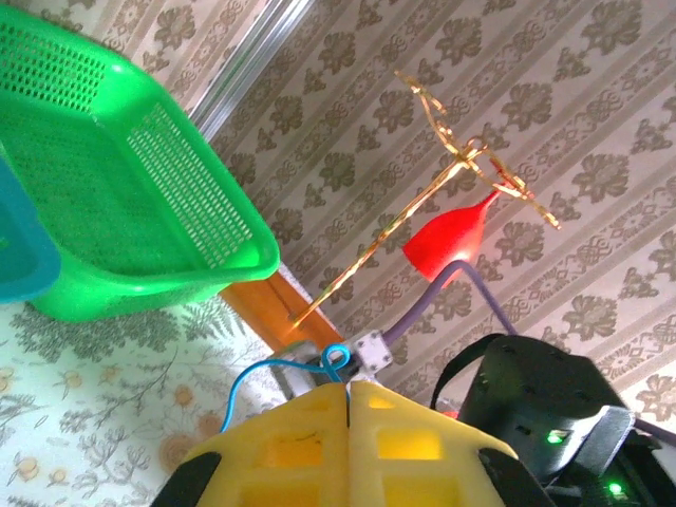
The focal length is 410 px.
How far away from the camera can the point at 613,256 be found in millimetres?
562

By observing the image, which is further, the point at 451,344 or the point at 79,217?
the point at 451,344

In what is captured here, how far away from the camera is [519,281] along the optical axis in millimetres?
611

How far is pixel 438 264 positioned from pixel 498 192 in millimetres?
123

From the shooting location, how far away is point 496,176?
602 millimetres

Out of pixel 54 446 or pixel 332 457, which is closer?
pixel 332 457

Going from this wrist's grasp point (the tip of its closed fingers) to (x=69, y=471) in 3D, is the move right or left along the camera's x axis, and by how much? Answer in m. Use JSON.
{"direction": "left", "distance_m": 0.186}

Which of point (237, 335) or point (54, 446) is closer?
point (54, 446)

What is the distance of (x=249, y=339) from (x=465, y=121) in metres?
0.439

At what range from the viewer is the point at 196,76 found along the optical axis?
69.9 centimetres

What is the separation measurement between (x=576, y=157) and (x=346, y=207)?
349 mm

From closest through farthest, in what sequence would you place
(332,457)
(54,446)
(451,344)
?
(332,457), (54,446), (451,344)

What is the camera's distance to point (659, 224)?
1.768ft

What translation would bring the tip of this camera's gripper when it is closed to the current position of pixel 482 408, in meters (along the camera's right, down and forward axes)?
(0.066, 0.040, 0.104)

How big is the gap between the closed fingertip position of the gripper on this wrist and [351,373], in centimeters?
12.2

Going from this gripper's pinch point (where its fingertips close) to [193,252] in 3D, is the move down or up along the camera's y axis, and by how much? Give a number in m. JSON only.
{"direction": "up", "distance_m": 0.036}

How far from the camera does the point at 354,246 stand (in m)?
0.704

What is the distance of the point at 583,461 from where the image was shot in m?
0.204

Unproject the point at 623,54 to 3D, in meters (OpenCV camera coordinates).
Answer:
(0.369, -0.262, 0.533)

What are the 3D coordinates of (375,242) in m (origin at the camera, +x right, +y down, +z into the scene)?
(0.041, -0.014, 0.505)

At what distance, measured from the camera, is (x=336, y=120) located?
2.270ft

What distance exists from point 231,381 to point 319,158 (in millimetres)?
416

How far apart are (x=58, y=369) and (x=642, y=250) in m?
0.674

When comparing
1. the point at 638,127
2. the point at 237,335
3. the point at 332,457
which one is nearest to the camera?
the point at 332,457

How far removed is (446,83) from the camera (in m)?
0.619

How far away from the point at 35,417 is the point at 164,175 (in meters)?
0.342

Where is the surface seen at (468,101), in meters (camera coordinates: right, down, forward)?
(0.189, -0.227, 0.611)
